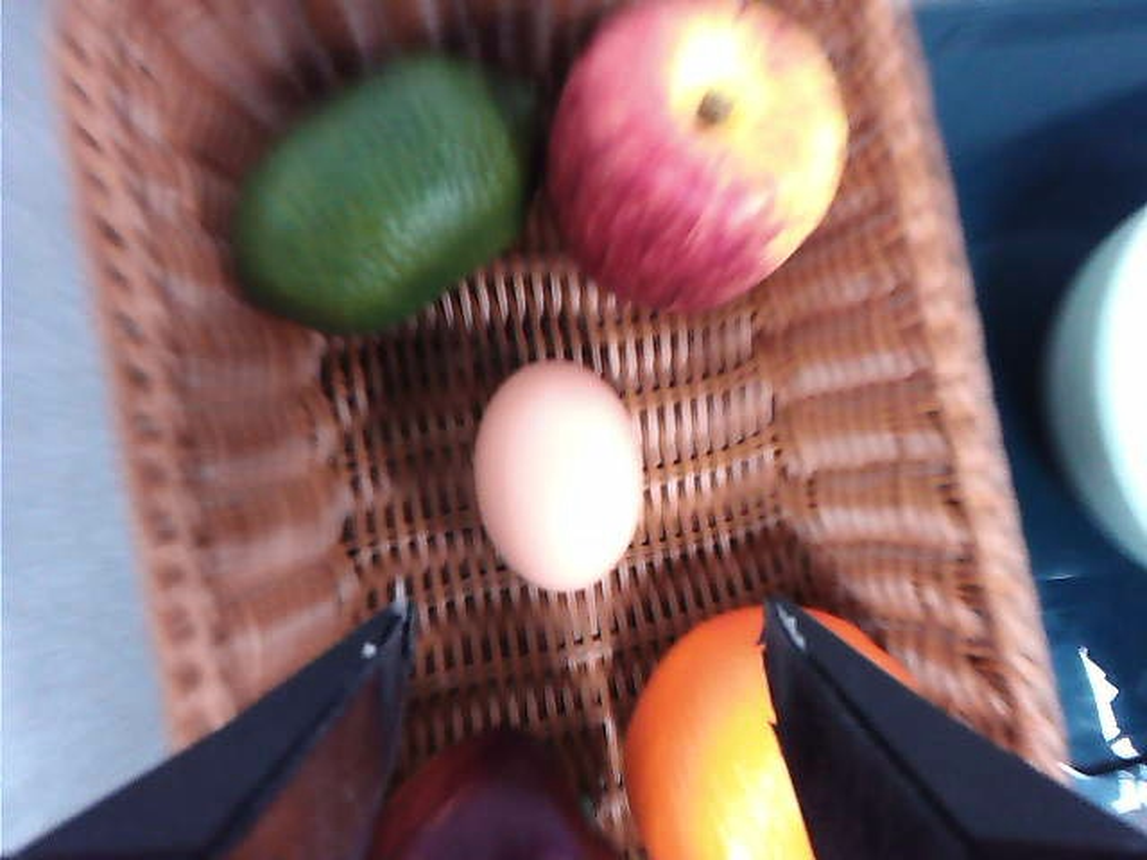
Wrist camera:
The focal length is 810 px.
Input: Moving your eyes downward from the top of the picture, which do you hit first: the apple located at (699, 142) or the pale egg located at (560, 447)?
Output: The apple
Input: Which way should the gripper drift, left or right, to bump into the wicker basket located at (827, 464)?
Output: Right
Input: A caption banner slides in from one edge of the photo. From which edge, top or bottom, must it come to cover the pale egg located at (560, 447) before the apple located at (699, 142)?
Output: Bottom
